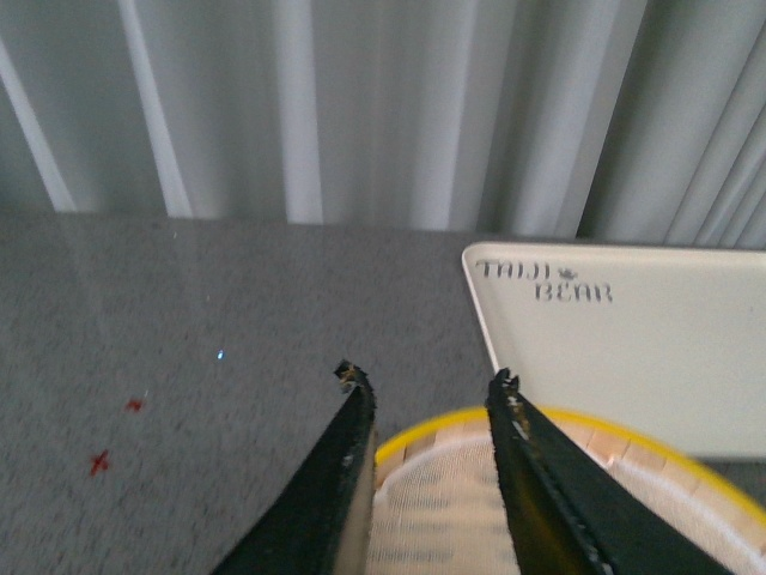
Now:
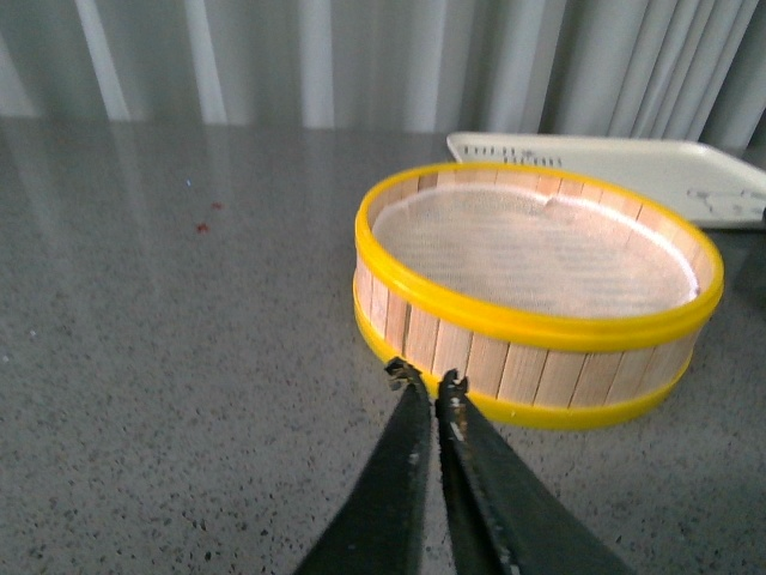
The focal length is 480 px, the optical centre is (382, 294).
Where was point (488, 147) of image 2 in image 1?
[516, 265]
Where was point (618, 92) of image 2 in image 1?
[683, 192]
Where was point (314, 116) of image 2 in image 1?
[300, 208]
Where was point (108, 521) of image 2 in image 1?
out of view
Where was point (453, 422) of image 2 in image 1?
on the gripper
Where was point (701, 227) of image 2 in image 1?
out of view
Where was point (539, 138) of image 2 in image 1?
[579, 245]
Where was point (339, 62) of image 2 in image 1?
[329, 151]
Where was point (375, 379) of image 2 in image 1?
out of view
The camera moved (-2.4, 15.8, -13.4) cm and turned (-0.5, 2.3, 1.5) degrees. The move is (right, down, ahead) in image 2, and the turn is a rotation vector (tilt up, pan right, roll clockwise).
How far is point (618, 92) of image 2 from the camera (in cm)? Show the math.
In image 1: (683, 192)
Lens distortion: small
Corrected for the turn = (683, 192) rotated by (0.5, -2.3, -1.5) degrees = (655, 183)
Parallax in y = 183 - 92 = 91 px
Pixels from centre = 183 - 294 = -111 px
Depth = (focal length * move down - pixels from centre * move ahead) / parallax = (480 * 15.8 - (-111) * (-13.4)) / 91 = (7584 - 1487.4) / 91 = 6096.6 / 91 = 67.0 cm
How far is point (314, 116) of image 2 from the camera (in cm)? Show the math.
In image 1: (300, 208)
Lens distortion: small
Corrected for the turn = (300, 208) rotated by (0.5, -2.3, -1.5) degrees = (278, 205)
Parallax in y = 205 - 116 = 89 px
Pixels from centre = 205 - 294 = -89 px
Depth = (focal length * move down - pixels from centre * move ahead) / parallax = (480 * 15.8 - (-89) * (-13.4)) / 89 = (7584 - 1192.6) / 89 = 6391.4 / 89 = 71.8 cm
